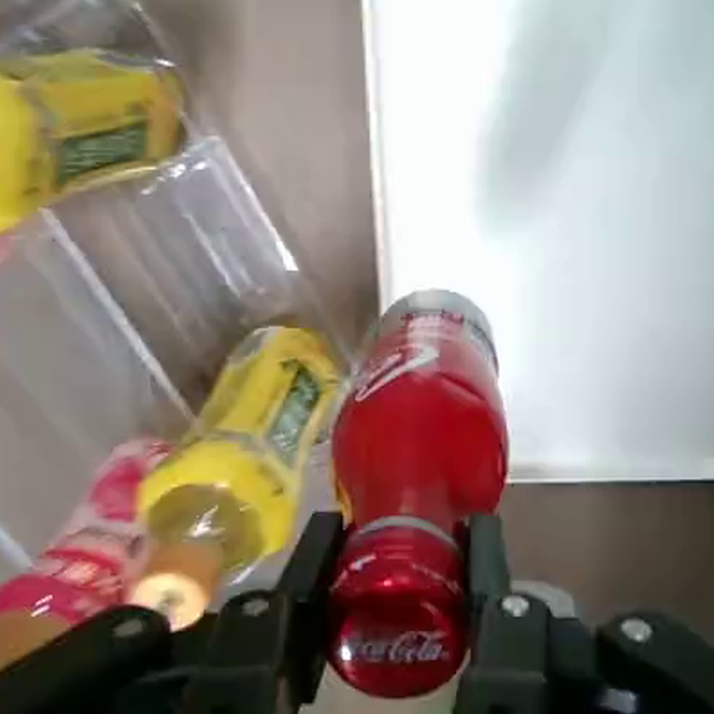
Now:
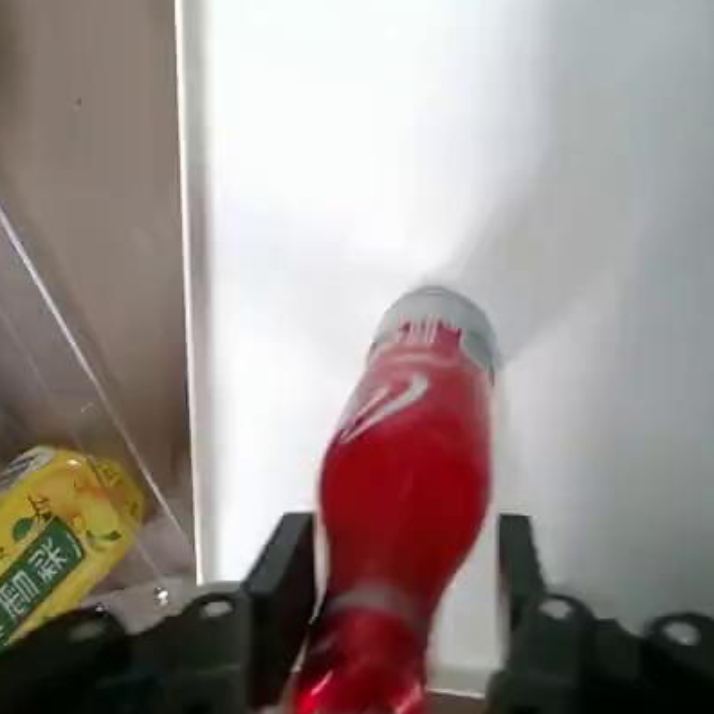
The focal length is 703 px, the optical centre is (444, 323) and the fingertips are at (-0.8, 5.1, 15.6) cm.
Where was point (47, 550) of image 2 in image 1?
[304, 385]
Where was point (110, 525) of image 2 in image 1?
[330, 372]
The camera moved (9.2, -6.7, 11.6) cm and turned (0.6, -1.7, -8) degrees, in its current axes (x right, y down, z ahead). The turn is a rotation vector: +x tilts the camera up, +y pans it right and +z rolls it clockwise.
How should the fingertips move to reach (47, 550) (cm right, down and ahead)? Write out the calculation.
In image 1: (304, 385)
Lens distortion: small
With the camera's turn undone = (304, 385) rotated by (-0.6, 1.7, 8) degrees = (318, 373)
Disparity in x = 318 − 47 = 271 px
Pixels from centre = 318 − 444 = -126 px
Depth = (focal length × move right − pixels from centre × move ahead) ÷ disparity = (703 × 9.2 − (-126) × 11.6) ÷ 271 = (6467.6 − (-1461.6)) ÷ 271 = 7929.2 ÷ 271 = 29.3 cm
Right of the camera ≈ -16.8 cm
Down from the camera ≈ 9.6 cm
From the fingertips = (right, down, depth) − fingertips = (-16.8, 9.6, 29.3) − (-0.8, 5.1, 15.6) = (-16.0, 4.5, 13.7) cm
Between the fingers? no
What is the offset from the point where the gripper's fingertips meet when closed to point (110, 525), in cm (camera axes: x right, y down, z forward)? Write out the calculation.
In image 1: (330, 372)
Lens distortion: small
With the camera's turn undone = (330, 372) rotated by (-0.6, 1.7, 8) degrees = (345, 364)
Disparity in x = 345 − 110 = 235 px
Pixels from centre = 345 − 444 = -99 px
Depth = (focal length × move right − pixels from centre × move ahead) ÷ disparity = (703 × 9.2 − (-99) × 11.6) ÷ 235 = (6467.6 − (-1148.4)) ÷ 235 = 7616 ÷ 235 = 32.4 cm
Right of the camera ≈ -15.6 cm
Down from the camera ≈ 9.4 cm
From the fingertips = (right, down, depth) − fingertips = (-15.6, 9.4, 32.4) − (-0.8, 5.1, 15.6) = (-14.8, 4.3, 16.8) cm
Between the fingers? no
